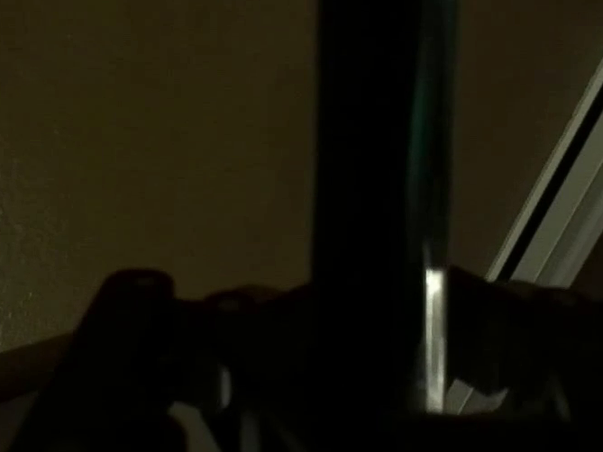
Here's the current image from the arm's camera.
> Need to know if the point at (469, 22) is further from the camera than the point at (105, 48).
Yep.
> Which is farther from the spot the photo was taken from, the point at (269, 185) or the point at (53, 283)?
point at (269, 185)
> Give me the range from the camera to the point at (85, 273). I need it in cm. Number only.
37.6
